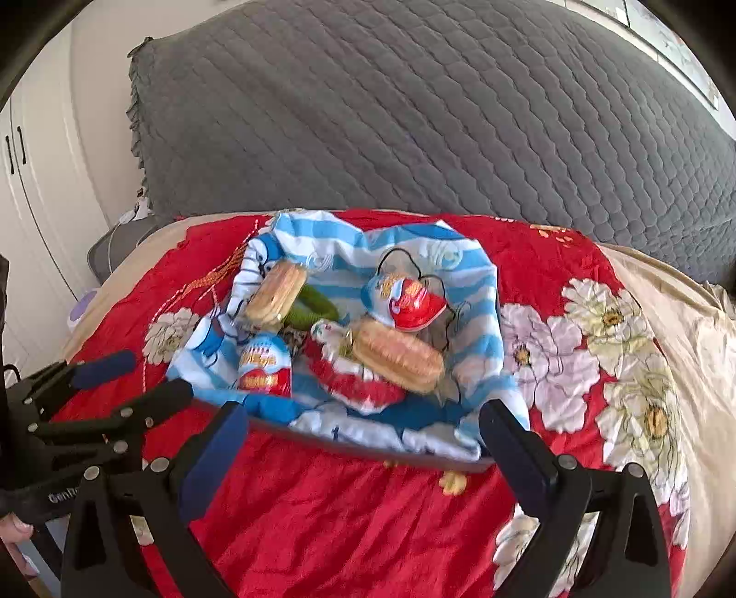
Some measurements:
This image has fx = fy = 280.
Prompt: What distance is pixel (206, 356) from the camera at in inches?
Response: 10.6 inches.

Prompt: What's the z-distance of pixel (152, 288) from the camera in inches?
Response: 14.4 inches.

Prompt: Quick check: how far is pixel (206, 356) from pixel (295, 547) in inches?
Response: 8.3 inches.

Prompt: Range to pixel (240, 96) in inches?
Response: 15.9 inches.

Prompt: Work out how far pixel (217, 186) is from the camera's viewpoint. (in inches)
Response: 21.7 inches.

